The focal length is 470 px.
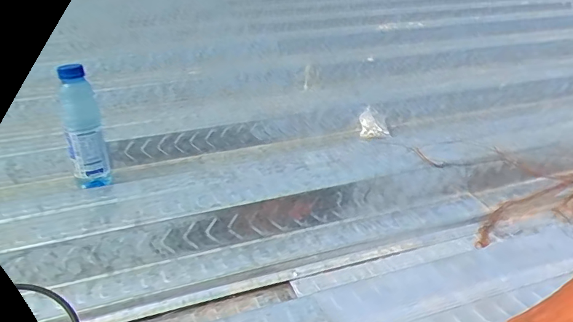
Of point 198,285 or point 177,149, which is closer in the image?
point 198,285

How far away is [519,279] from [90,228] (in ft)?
1.79

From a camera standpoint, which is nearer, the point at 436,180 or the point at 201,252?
the point at 201,252

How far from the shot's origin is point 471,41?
1657 millimetres

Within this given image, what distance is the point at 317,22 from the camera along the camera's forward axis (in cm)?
197.8

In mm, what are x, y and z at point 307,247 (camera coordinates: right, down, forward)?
(29, 123, 664)

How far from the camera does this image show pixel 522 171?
0.83 m

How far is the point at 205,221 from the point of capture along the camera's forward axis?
0.66m

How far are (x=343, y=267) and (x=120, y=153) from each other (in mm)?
504

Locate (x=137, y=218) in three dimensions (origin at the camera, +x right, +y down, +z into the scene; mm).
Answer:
(-207, 80, 647)

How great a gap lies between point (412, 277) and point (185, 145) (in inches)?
21.68

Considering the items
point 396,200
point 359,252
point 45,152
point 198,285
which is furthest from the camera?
point 45,152

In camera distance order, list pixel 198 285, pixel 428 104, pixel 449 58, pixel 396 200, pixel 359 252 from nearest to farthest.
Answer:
pixel 198 285 → pixel 359 252 → pixel 396 200 → pixel 428 104 → pixel 449 58

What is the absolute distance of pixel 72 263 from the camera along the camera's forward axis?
0.61 meters

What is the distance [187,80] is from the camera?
4.115 feet

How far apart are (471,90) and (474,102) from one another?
33 millimetres

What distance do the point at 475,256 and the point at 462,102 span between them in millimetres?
655

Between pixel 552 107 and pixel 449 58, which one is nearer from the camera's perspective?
pixel 552 107

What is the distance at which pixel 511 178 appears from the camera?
82.2 cm

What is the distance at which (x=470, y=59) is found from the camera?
151.9cm

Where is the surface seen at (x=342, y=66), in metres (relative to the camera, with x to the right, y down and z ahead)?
(0.167, -0.283, 1.401)

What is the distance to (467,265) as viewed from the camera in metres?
0.57

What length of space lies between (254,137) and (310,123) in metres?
0.13
